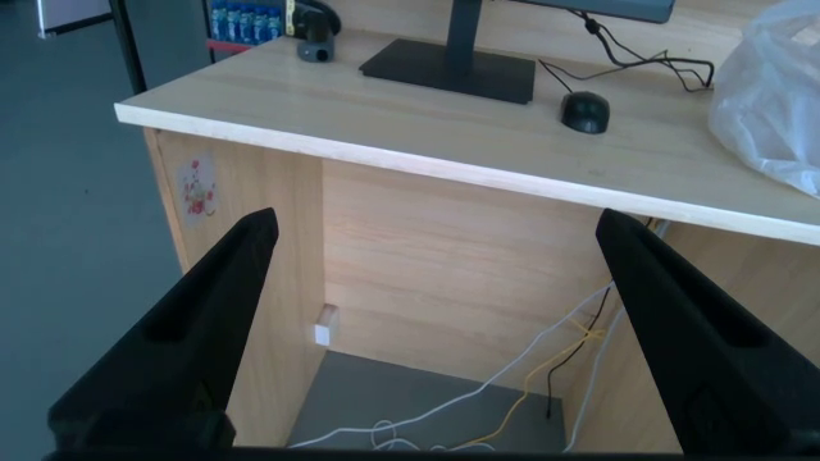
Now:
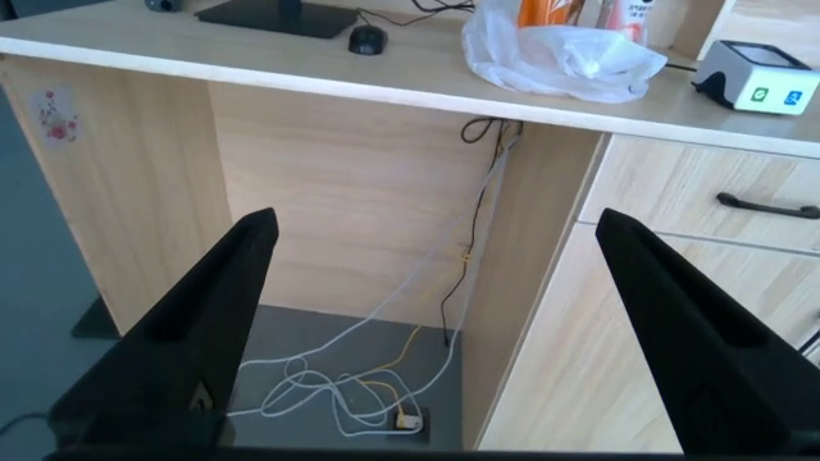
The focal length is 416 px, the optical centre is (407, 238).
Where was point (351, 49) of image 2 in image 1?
[568, 124]
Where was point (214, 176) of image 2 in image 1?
[317, 224]
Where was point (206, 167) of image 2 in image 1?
[312, 215]
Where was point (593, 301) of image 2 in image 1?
out of view
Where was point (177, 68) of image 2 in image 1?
[377, 152]
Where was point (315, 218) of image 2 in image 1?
[420, 273]
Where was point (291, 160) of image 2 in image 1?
[405, 212]
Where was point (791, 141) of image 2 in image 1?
out of view
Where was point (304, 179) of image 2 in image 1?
[415, 233]
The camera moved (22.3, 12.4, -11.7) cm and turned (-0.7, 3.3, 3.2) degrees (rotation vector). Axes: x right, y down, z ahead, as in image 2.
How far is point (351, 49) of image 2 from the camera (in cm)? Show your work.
Same point in image 1: (568, 124)
Lens distortion: small
Without the rotation = (568, 124) rotated by (0.7, -3.3, -3.2) degrees = (535, 113)
Disparity in x = 535 − 351 = 184 px
Pixels from centre = 535 − 407 = 128 px
Depth = (focal length × move right − pixels from centre × move ahead) / disparity = (416 × 22.3 − 128 × (-11.7)) / 184 = (9276.8 − (-1497.6)) / 184 = 10774.4 / 184 = 58.6 cm
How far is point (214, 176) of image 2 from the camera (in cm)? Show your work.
Same point in image 1: (317, 224)
Lens distortion: small
Without the rotation = (317, 224) rotated by (0.7, -3.3, -3.2) degrees = (291, 224)
Disparity in x = 291 − 214 = 77 px
Pixels from centre = 291 − 407 = -116 px
Depth = (focal length × move right − pixels from centre × move ahead) / disparity = (416 × 22.3 − (-116) × (-11.7)) / 77 = (9276.8 − 1357.2) / 77 = 7919.6 / 77 = 102.9 cm
